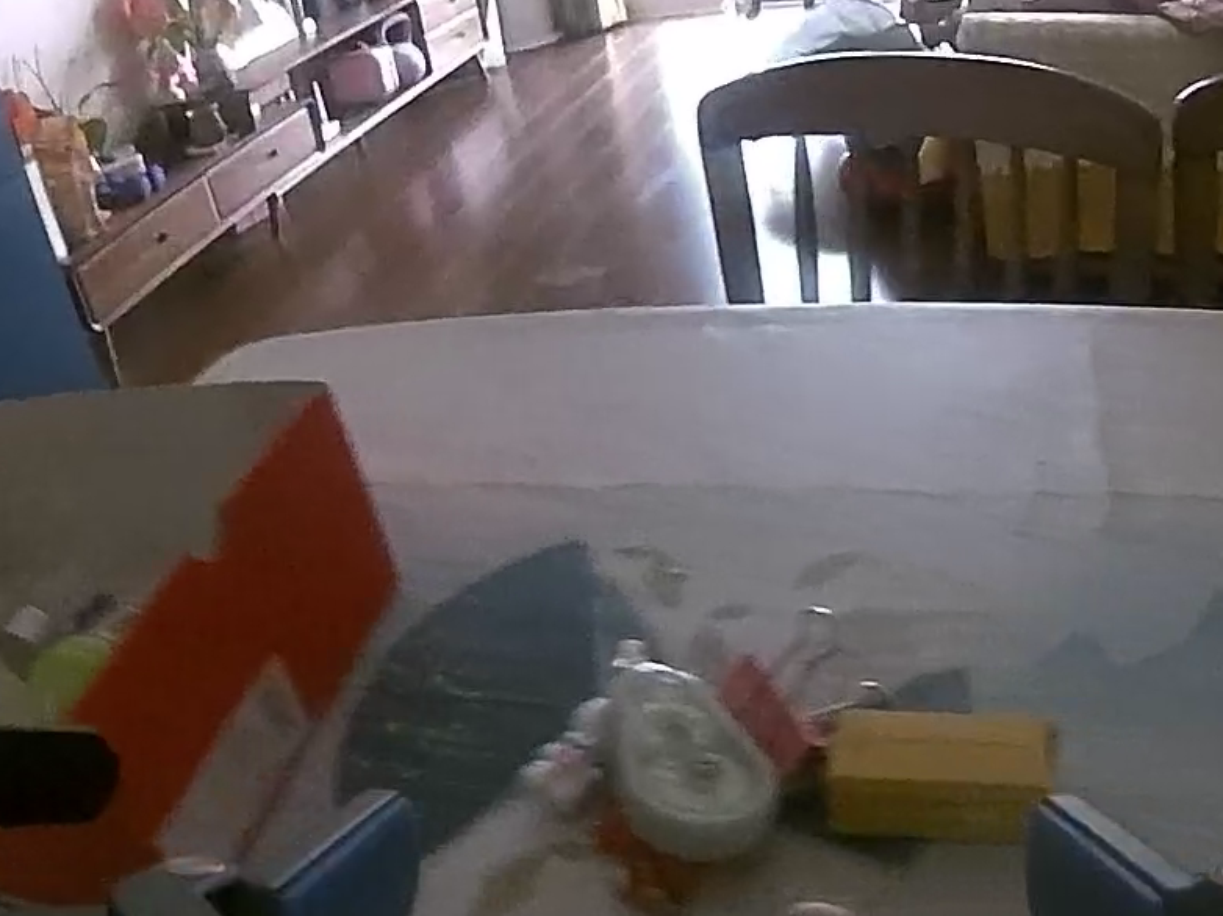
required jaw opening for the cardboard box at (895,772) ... 1.6 inches.
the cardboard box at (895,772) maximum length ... 2.8 inches.
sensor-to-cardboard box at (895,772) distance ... 14.1 inches.
